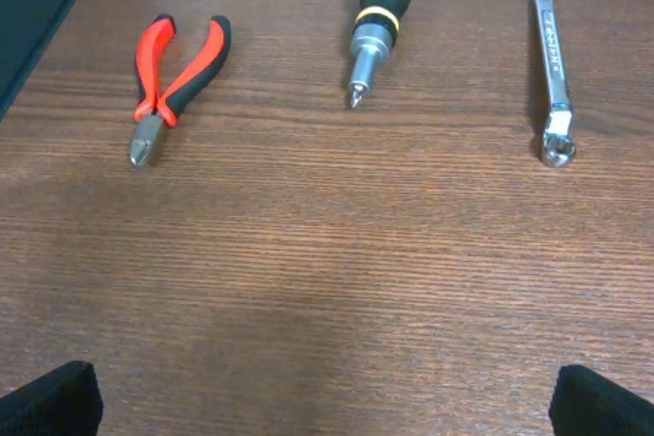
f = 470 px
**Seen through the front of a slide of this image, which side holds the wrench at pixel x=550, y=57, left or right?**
right

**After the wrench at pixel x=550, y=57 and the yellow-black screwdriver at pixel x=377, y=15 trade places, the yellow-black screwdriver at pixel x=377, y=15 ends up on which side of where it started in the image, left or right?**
right

